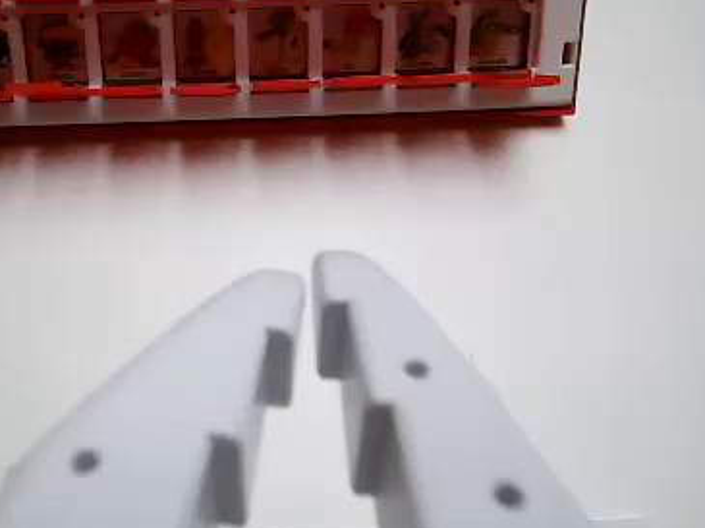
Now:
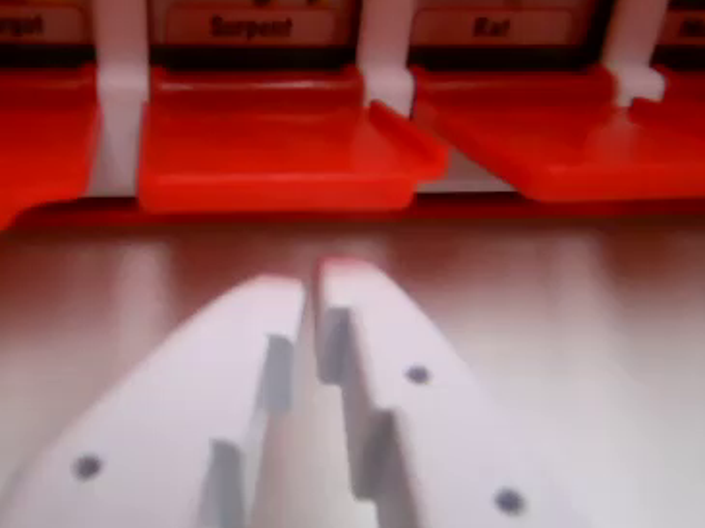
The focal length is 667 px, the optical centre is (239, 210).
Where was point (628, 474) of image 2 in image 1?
[403, 196]
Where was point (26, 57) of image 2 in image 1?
[214, 80]
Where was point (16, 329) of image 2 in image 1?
[209, 161]
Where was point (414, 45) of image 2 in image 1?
[326, 72]
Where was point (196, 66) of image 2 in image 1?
[262, 81]
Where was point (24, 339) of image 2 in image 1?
[212, 163]
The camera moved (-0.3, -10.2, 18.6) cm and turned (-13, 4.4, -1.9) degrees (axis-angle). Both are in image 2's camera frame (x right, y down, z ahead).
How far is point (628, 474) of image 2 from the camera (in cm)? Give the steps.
Match in image 1: (403, 196)
Lens distortion: small
With the camera's turn undone = (403, 196) rotated by (13, -4.4, 1.9) degrees = (356, 47)
Parallax in y = 47 − 474 = -427 px
Pixels from centre = 47 − 210 = -163 px
Depth = (focal length × move down − pixels from centre × move ahead) ÷ parallax = (667 × (-10.2) − (-163) × 18.6) ÷ (-427) = (-6803.4 − (-3031.8)) ÷ (-427) = -3771.6 ÷ (-427) = 8.8 cm
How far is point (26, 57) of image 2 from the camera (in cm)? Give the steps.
Match in image 1: (214, 80)
Lens distortion: small
With the camera's turn undone = (214, 80) rotated by (13, -4.4, 1.9) degrees = (166, -90)
Parallax in y = -90 − 57 = -147 px
Pixels from centre = -90 − 210 = -300 px
Depth = (focal length × move down − pixels from centre × move ahead) ÷ parallax = (667 × (-10.2) − (-300) × 18.6) ÷ (-147) = (-6803.4 − (-5580)) ÷ (-147) = -1223.4 ÷ (-147) = 8.3 cm
